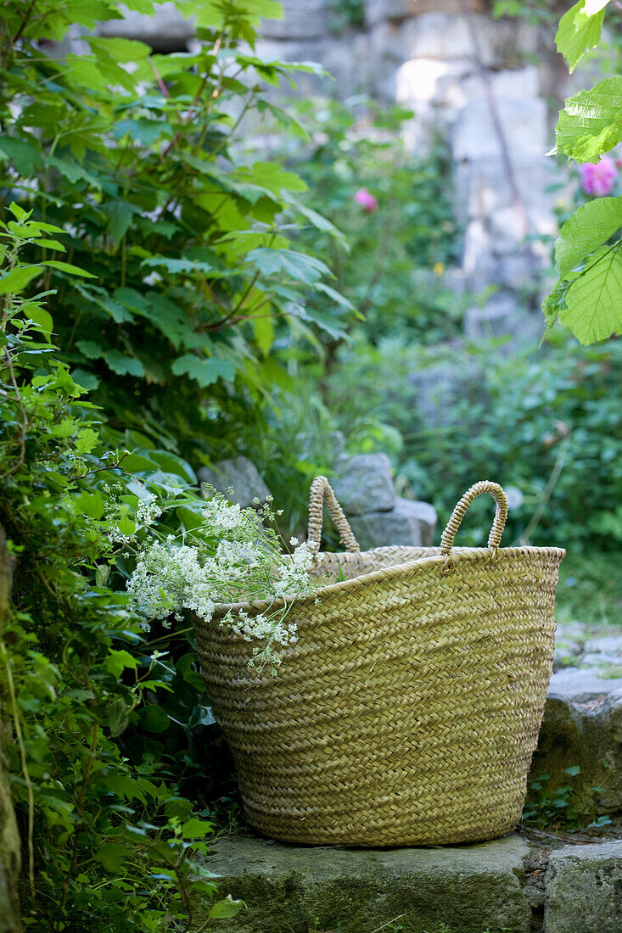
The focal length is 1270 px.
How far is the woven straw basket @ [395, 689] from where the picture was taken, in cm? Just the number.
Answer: 160.6
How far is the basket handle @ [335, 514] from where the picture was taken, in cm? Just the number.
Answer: 192.5
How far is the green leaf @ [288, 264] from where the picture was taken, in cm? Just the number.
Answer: 196.6
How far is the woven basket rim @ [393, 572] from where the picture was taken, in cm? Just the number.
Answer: 158.7
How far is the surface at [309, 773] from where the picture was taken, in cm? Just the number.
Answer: 163.1
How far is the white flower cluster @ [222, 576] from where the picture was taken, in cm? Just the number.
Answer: 157.3
